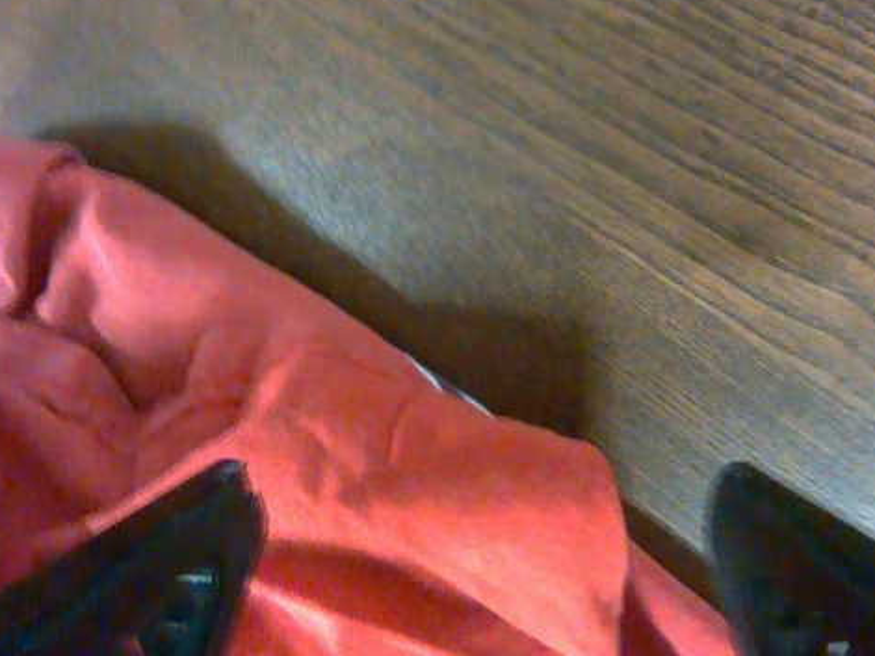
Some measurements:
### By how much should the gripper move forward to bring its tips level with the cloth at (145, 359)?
2.3 inches

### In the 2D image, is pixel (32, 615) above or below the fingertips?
below

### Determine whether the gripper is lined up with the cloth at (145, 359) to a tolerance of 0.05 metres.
no

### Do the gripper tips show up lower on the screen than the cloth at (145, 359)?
yes

